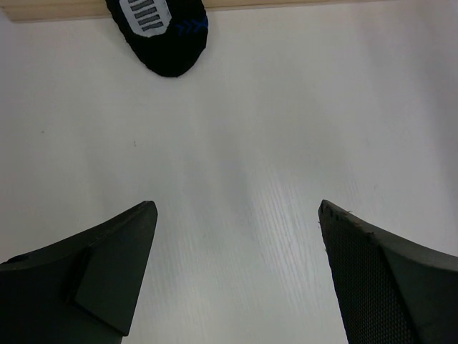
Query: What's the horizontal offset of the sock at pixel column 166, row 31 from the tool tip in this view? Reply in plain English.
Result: With respect to the gripper tips, the lateral displacement of the sock at pixel column 166, row 31 is 6.9 centimetres left.
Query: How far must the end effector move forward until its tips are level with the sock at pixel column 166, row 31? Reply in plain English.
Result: Ignoring sideways offset, the sock at pixel column 166, row 31 is ahead of the fingertips along the tool axis by 20.2 centimetres.
